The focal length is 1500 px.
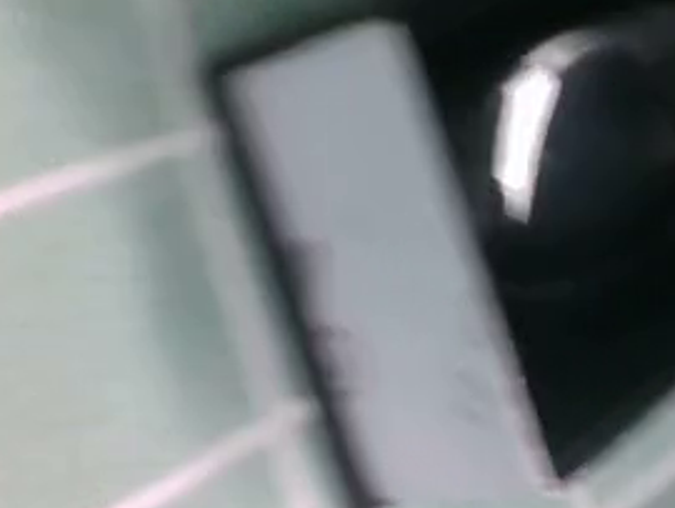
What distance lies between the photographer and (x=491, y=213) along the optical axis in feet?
0.602

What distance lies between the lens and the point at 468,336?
17.8cm

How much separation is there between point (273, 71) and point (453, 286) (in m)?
0.036

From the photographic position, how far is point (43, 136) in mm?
187

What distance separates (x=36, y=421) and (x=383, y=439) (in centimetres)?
4.3

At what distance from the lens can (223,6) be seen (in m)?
0.204

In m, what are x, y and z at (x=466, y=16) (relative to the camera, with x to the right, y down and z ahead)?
(0.016, -0.029, 0.182)

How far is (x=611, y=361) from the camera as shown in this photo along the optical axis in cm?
19.0

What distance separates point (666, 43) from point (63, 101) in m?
0.081

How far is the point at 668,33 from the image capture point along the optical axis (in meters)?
0.206

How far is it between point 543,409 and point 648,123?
47 millimetres

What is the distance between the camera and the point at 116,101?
0.633 ft

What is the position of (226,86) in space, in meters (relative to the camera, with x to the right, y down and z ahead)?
(-0.014, -0.022, 0.197)

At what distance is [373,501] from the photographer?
0.678ft

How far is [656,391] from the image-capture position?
19.3cm

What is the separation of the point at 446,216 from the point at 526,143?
0.020 meters

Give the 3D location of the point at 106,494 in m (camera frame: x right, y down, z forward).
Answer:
(-0.027, 0.028, 0.187)
